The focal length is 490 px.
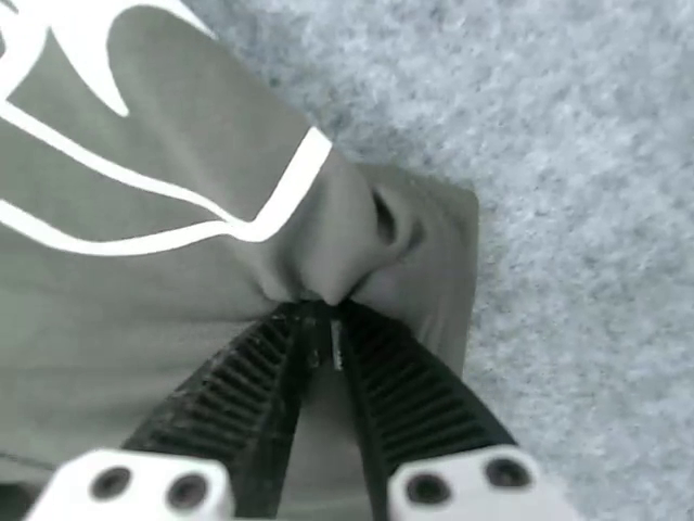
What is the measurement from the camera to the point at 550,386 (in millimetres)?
135

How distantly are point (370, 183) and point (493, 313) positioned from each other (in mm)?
48

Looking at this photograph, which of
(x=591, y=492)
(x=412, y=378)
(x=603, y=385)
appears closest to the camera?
(x=412, y=378)

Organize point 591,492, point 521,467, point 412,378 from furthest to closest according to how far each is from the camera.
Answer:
point 591,492, point 412,378, point 521,467

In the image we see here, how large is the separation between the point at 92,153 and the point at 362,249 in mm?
62

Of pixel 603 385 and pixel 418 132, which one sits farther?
pixel 603 385

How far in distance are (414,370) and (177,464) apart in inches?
1.87

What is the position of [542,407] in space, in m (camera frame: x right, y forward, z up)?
(0.056, 0.139, -0.043)

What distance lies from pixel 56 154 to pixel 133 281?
1.31 inches

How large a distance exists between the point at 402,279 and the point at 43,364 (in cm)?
9.9

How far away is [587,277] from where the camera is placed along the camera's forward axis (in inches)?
4.69

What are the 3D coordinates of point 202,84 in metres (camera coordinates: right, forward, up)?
(-0.028, 0.099, 0.034)

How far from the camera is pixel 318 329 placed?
122 mm

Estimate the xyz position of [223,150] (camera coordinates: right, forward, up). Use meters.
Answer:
(-0.025, 0.105, 0.022)

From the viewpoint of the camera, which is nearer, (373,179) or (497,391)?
(373,179)

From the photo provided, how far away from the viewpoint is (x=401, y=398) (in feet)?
0.31

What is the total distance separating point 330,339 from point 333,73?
6.3 centimetres

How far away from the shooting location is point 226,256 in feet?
0.38

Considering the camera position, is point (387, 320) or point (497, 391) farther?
point (497, 391)

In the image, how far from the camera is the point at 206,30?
96mm

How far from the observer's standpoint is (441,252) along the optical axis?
4.52 inches

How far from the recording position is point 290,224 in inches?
4.40

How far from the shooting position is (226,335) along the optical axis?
129 millimetres
